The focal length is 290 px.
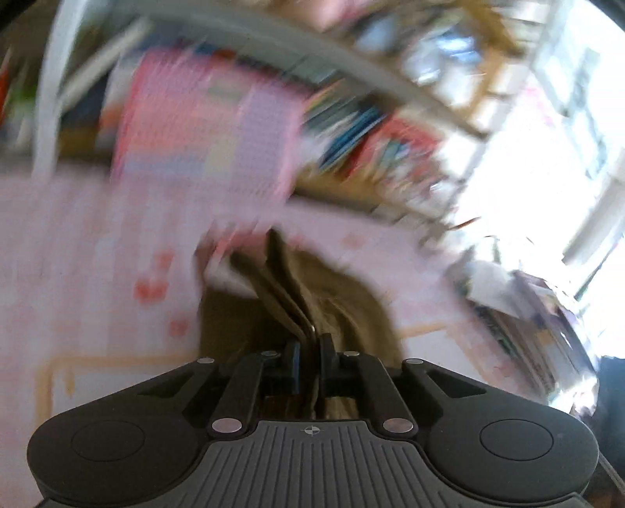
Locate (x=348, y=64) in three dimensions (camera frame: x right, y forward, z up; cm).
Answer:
(7.3, 50.7, 43.5)

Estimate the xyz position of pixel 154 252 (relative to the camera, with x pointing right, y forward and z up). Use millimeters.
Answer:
(-175, 287, 18)

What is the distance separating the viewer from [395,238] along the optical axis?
0.603 m

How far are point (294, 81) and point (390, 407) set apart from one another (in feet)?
1.856

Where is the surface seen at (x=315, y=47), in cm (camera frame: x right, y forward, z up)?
(0.2, 46.1, 44.3)

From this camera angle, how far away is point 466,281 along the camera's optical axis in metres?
0.542

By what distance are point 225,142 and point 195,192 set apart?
94mm

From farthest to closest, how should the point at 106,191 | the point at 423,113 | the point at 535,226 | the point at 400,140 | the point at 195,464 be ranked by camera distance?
the point at 535,226, the point at 400,140, the point at 423,113, the point at 106,191, the point at 195,464

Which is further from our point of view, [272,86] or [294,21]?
[272,86]

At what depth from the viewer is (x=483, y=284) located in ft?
1.611

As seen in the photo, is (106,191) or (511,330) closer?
(106,191)

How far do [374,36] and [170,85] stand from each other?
349mm

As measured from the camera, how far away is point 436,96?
49.4 centimetres

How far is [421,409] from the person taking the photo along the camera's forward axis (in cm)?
7.2

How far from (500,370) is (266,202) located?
0.489 meters

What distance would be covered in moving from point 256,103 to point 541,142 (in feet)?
4.980

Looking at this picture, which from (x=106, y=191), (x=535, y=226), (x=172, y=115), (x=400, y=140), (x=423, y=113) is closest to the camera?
(x=106, y=191)

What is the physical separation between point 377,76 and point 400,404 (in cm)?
66.7

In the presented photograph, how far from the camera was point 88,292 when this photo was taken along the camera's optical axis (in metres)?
0.209

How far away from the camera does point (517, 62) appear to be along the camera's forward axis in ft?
1.581

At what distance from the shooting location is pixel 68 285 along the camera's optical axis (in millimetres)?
201

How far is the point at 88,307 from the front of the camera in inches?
7.82
